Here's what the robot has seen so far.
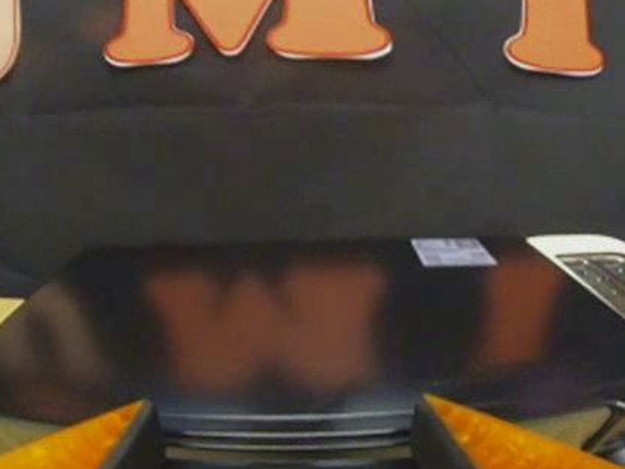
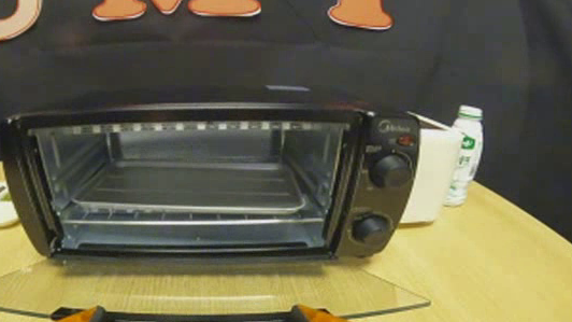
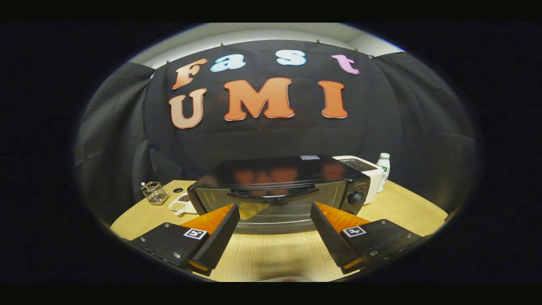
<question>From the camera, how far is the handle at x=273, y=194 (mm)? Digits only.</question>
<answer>231</answer>
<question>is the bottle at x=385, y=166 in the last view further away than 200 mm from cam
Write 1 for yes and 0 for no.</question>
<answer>1</answer>
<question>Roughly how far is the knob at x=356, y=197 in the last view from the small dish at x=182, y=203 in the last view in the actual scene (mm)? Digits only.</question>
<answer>603</answer>
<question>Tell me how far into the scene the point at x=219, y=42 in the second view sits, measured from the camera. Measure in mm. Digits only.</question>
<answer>812</answer>
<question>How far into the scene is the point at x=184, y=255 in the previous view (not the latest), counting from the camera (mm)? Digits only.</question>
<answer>323</answer>
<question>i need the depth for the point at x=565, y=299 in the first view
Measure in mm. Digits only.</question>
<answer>278</answer>
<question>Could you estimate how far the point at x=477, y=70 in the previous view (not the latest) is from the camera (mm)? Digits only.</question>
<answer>906</answer>
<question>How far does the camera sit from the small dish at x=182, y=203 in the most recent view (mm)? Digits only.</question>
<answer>452</answer>
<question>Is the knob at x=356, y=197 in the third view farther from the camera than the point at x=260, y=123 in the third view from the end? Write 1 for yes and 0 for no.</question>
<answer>0</answer>
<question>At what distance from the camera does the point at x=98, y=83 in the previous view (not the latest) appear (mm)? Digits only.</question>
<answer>787</answer>
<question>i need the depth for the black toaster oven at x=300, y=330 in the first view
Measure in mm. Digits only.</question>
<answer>253</answer>
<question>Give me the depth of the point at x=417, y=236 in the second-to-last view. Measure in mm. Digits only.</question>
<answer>470</answer>
